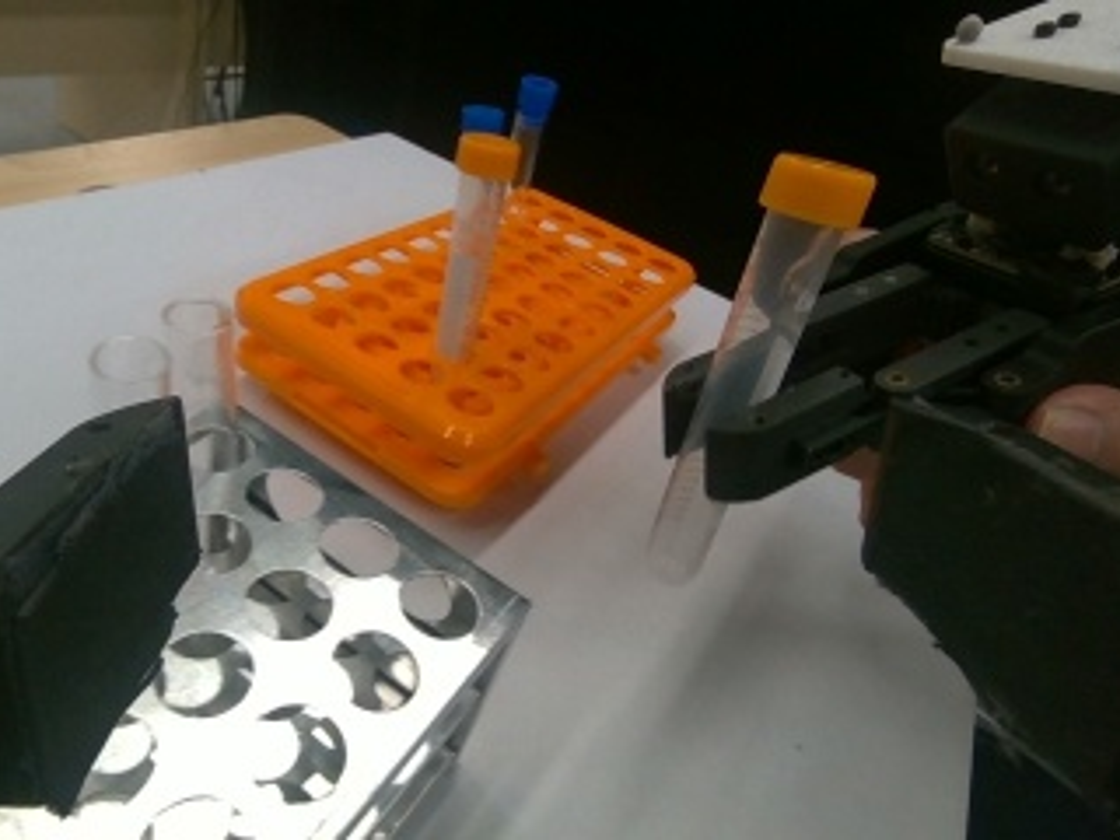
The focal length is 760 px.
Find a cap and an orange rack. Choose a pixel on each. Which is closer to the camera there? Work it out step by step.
Cap: at (820, 190), depth ≈ 15.0 cm
Orange rack: at (453, 425), depth ≈ 26.5 cm
Compare the depths: 15.0 < 26.5
Answer: cap
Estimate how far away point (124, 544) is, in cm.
8.1
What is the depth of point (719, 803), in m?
0.231
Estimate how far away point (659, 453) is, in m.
0.368
